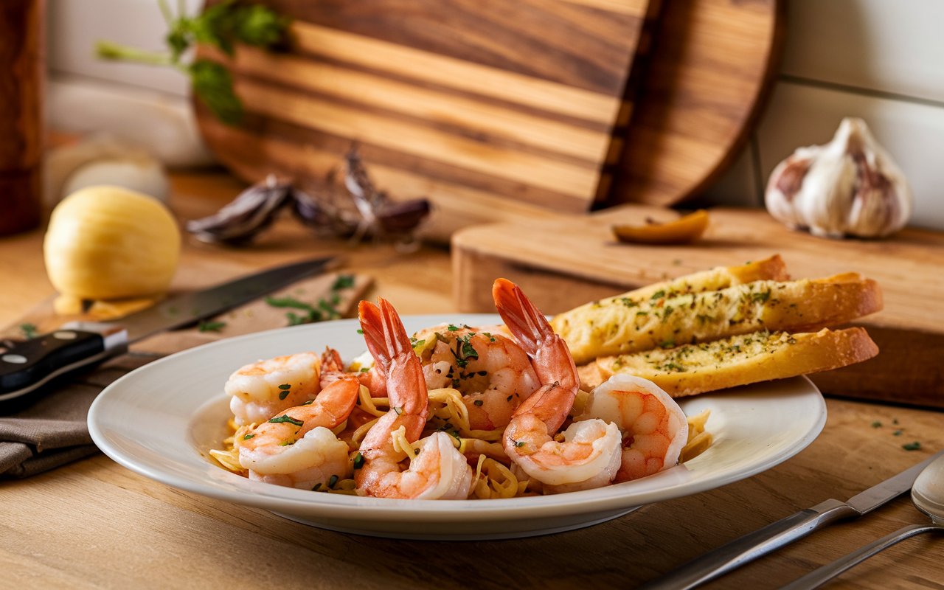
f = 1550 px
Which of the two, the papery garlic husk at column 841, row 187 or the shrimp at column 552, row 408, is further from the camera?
papery garlic husk

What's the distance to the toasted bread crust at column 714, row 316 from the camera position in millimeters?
607

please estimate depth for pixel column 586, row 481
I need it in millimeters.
490

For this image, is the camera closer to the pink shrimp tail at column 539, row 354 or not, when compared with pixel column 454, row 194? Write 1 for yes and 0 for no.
1

